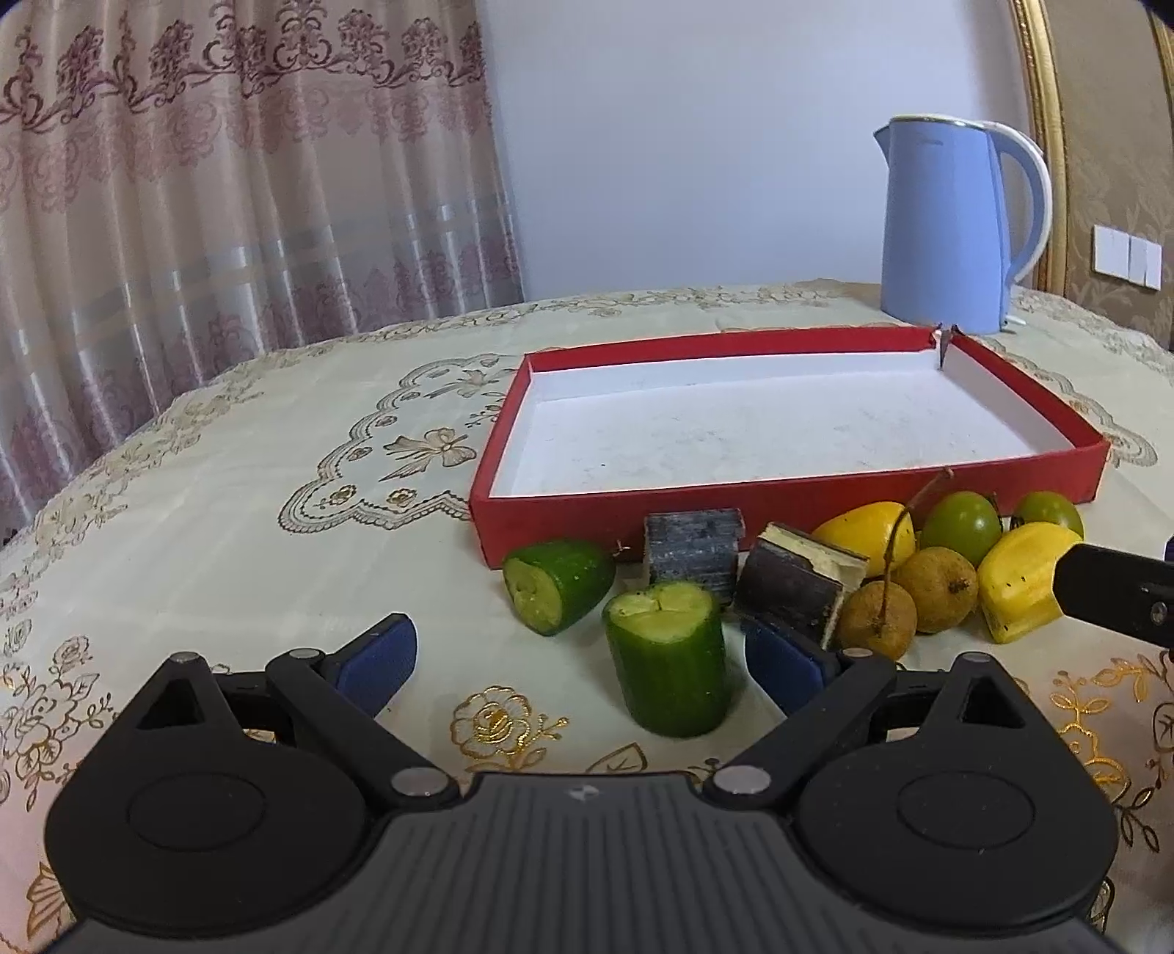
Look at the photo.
1. At what distance from the camera does the yellow fruit @ (1017, 601) appear?
Estimated at 0.134 m.
2. Can you tell me whether the red box @ (845, 376) or the blue electric kettle @ (947, 269) is closer to the camera?
It looks like the red box is nearer.
3. width of the cut green cucumber chunk @ (556, 581)?
About 0.038 m across.
